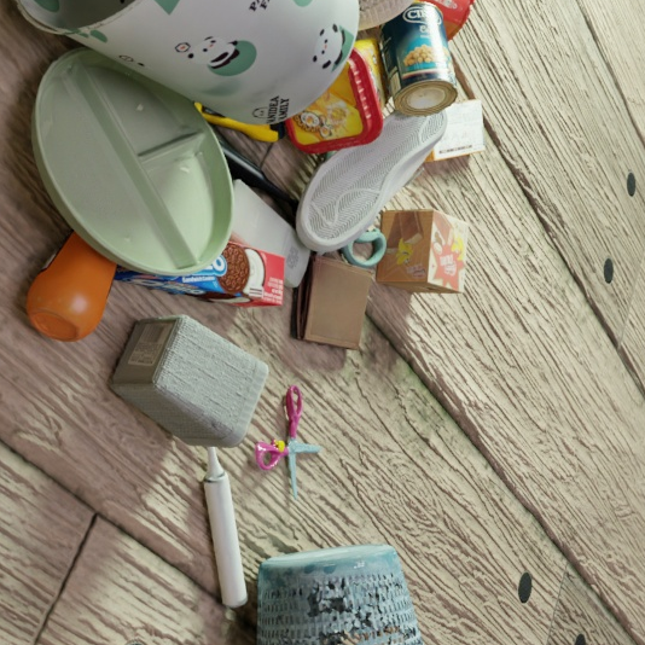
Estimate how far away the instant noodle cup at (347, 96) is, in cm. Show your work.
Edge pixels: (375, 39), (288, 138)
Real size ≈ 15.0 cm
Apparent size = √((375 − 288)² + (138 − 39)²) = 132 px
Focal length ≈ 1110 px
Distance = focal length × real size ÷ apparent size = 1110 × 15.0 ÷ 132 = 126.1 cm
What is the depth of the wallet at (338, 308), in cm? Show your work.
Edge pixels: (339, 258), (320, 344)
Real size ≈ 10.4 cm
Apparent size = √((339 − 320)² + (344 − 258)²) = 88 px
Distance = focal length × real size ÷ apparent size = 1110 × 10.4 ÷ 88 = 131.2 cm
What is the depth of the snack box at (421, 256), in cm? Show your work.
Edge pixels: (376, 267), (465, 267)
Real size ≈ 11.3 cm
Apparent size = 465 − 376 = 89 px
Distance = focal length × real size ÷ apparent size = 1110 × 11.3 ÷ 89 = 140.9 cm
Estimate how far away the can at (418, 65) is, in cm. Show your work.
Edge pixels: (412, 3), (436, 113)
Real size ≈ 12.9 cm
Apparent size = √((436 − 412)² + (113 − 3)²) = 113 px
Distance = focal length × real size ÷ apparent size = 1110 × 12.9 ÷ 113 = 126.7 cm
